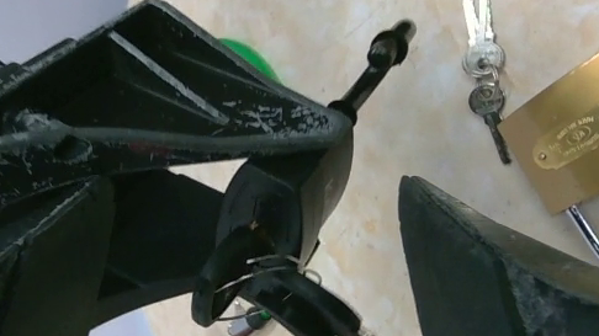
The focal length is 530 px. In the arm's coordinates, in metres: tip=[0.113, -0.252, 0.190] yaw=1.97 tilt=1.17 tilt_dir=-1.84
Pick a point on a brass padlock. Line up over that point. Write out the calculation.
Brass padlock: at (597, 129)
Going straight down, the gripper lands at: (273, 188)
Gap right in the picture ≈ 0.002 m
Gap up in the picture ≈ -0.002 m
Picture right, in the arm's axes = (cos(yaw), sin(yaw)) = (cos(1.97), sin(1.97)) = (-0.389, 0.921)
Picture up, in the arm's axes = (-sin(yaw), cos(yaw)) = (-0.921, -0.389)
Move = gap right · picture right + gap up · picture up = 0.002 · (-0.389, 0.921) + (-0.002) · (-0.921, -0.389) = (0.001, 0.003) m
New position = tip + move = (0.113, -0.252) + (0.001, 0.003) = (0.114, -0.249) m
Distance to move = √(0.001² + 0.003²) = 0.003 m
Lined up already (within 0.02 m)? 0.003 < 0.02, so yes
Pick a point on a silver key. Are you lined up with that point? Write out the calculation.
Silver key: at (483, 56)
Going straight down, the gripper lands at: (273, 188)
Gap right in the picture ≈ -0.068 m (measured in the arm's xy plane; from this camera angle, the point appears right of the landing spot)
Gap up in the picture ≈ 0.020 m
Picture right, in the arm's axes = (cos(yaw), sin(yaw)) = (cos(1.97), sin(1.97)) = (-0.389, 0.921)
Picture up, in the arm's axes = (-sin(yaw), cos(yaw)) = (-0.921, -0.389)
Move = gap right · picture right + gap up · picture up = -0.068 · (-0.389, 0.921) + 0.020 · (-0.921, -0.389) = (0.008, -0.070) m
New position = tip + move = (0.113, -0.252) + (0.008, -0.070) = (0.121, -0.322) m
Distance to move = √(0.008² + (-0.070)²) = 0.070 m
Lined up (within 0.02 m)? 0.070 ≥ 0.02, so no
